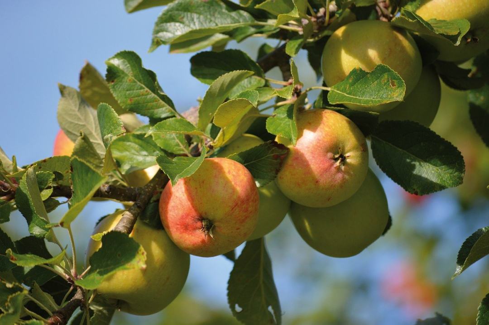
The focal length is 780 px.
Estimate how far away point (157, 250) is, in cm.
51.4
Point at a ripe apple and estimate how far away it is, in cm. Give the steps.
Position in the image: (266, 193)
Edges: (240, 136), (275, 227)
Span in pixels = √((275 - 240)² + (227 - 136)²) = 97 px
Real span ≈ 6.9 cm
Distance = focal length × real span / span in pixels = 780 × 6.9 / 97 = 55.5 cm
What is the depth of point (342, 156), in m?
0.521
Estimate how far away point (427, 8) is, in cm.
54.9
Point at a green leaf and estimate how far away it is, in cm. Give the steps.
Position in the image: (416, 157)
Edges: (372, 134), (462, 180)
Span in pixels = √((462 - 372)² + (180 - 134)²) = 101 px
Real span ≈ 7.2 cm
Distance = focal length × real span / span in pixels = 780 × 7.2 / 101 = 55.6 cm
